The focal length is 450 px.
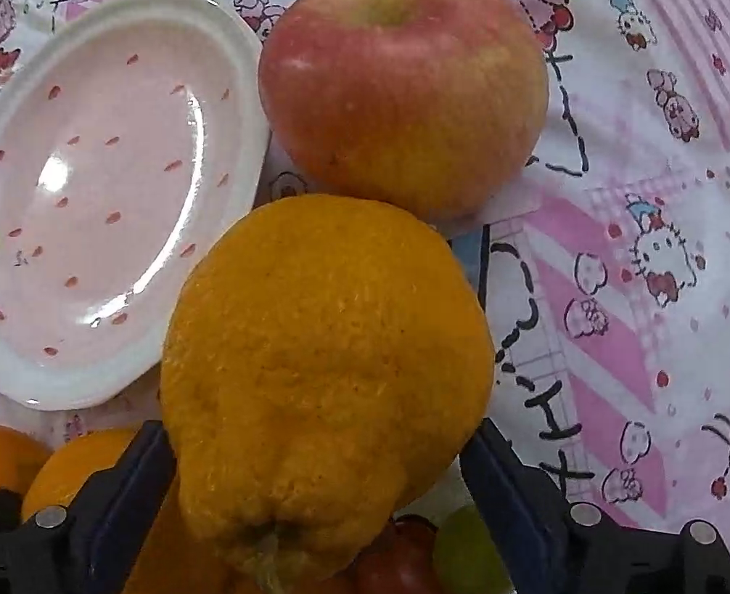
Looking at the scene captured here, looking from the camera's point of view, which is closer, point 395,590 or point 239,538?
point 239,538

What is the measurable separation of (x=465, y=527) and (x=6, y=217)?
25.8 cm

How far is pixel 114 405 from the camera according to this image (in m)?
0.16

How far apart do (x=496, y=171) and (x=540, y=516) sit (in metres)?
0.08

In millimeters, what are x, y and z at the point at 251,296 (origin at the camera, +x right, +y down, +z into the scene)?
(-21, 0, 82)

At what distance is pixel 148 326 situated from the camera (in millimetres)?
146

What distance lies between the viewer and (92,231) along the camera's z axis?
175 mm

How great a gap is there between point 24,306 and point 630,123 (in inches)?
10.75

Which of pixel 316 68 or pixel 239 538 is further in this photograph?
pixel 316 68

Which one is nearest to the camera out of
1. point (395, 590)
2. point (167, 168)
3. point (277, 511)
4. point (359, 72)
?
point (277, 511)

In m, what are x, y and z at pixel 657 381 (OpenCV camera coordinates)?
(0.093, 0.026, 0.118)

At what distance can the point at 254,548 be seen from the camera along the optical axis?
0.209 ft

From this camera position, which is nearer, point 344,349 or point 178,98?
point 344,349

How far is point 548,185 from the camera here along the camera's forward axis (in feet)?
0.45

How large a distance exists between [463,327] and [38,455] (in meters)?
0.18

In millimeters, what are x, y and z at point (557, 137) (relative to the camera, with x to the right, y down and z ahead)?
(68, -55, 139)

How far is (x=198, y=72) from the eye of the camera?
0.17 meters

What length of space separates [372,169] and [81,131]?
17.5cm

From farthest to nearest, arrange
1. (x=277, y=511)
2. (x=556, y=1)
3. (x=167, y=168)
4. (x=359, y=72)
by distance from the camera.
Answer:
(x=167, y=168), (x=556, y=1), (x=359, y=72), (x=277, y=511)

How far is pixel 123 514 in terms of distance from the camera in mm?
70

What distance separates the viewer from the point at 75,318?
16.9 cm

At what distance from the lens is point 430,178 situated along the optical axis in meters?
0.10

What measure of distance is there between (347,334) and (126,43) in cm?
20.4
